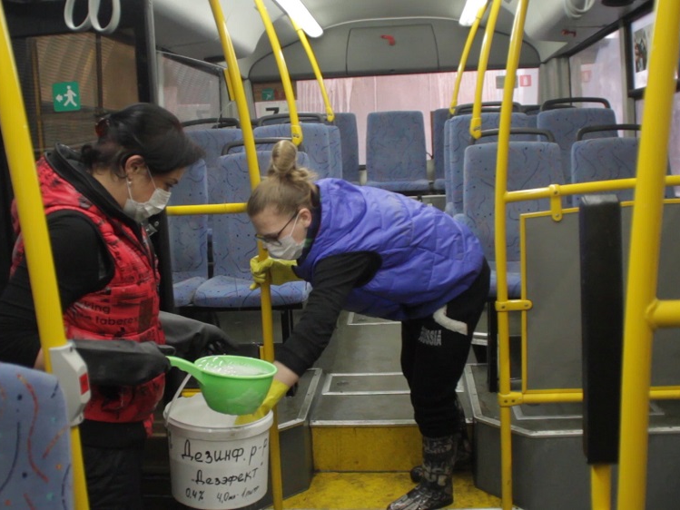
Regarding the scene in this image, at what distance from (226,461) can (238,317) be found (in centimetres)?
266

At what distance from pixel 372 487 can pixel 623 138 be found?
2510mm

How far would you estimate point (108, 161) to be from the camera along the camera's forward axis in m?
1.51

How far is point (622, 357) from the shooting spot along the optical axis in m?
0.89

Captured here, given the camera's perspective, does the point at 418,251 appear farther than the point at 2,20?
Yes

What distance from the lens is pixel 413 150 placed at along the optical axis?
6.67 meters

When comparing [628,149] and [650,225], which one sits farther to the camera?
[628,149]

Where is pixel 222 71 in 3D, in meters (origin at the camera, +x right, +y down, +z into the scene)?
(-1.20, -1.88, 6.89)

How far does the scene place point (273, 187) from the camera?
6.35ft

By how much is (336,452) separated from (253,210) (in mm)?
1380

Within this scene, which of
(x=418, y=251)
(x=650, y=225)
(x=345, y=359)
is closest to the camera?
(x=650, y=225)

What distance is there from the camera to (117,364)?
139cm

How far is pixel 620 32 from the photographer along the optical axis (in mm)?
5471

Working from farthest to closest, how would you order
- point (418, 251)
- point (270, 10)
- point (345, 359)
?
point (270, 10), point (345, 359), point (418, 251)

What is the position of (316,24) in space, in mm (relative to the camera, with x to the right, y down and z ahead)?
(-268, -2625, 7645)

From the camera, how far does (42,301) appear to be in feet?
3.29

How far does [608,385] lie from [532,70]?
777 cm

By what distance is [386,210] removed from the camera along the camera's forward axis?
210 cm

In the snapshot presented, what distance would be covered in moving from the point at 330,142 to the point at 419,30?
4.39 metres

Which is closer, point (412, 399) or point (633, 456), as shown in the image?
point (633, 456)

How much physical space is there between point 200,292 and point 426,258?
1.56 meters

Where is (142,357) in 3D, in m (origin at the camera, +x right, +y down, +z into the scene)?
(-0.42, 0.22, 1.42)

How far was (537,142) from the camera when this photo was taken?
3667 millimetres
